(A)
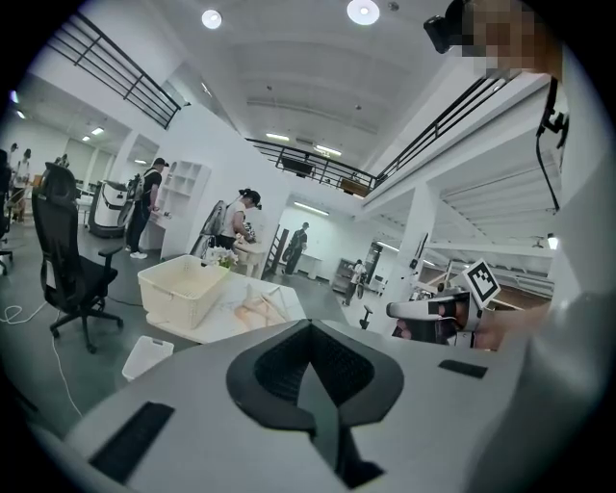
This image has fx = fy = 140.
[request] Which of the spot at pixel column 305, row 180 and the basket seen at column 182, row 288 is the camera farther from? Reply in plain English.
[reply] Probably the spot at pixel column 305, row 180.
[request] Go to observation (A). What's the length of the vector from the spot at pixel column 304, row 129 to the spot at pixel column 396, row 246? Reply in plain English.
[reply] About 5.67 m, straight-line.
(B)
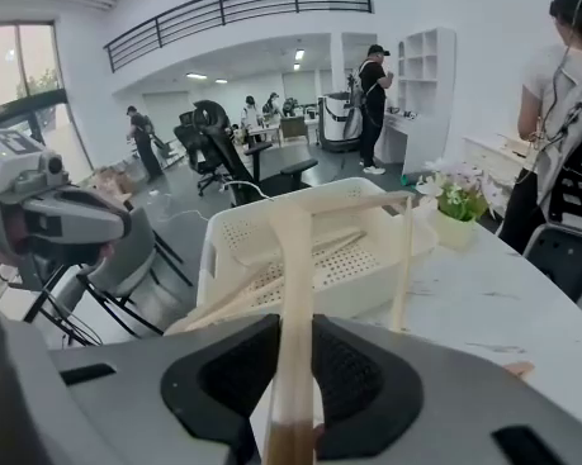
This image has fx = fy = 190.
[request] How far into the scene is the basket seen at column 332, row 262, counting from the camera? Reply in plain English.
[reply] Somewhere near 0.42 m.
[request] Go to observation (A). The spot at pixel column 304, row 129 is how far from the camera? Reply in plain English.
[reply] About 4.80 m from the camera.
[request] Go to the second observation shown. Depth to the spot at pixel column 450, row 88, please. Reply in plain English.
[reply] Looks like 1.46 m.
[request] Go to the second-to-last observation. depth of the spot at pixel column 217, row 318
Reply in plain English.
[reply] The spot at pixel column 217, row 318 sits about 0.52 m away.
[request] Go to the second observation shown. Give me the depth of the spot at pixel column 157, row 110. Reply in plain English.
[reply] The spot at pixel column 157, row 110 sits about 3.84 m away.
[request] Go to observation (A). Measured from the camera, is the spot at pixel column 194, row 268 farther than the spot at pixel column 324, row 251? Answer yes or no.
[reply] No
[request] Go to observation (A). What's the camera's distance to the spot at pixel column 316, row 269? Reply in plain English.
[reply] Roughly 4.86 m.
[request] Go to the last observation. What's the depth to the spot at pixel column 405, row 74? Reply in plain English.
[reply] Its depth is about 1.99 m.
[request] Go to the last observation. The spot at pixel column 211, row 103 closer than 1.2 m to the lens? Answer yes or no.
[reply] Yes
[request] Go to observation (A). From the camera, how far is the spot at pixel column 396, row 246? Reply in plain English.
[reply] The depth is 4.83 m.
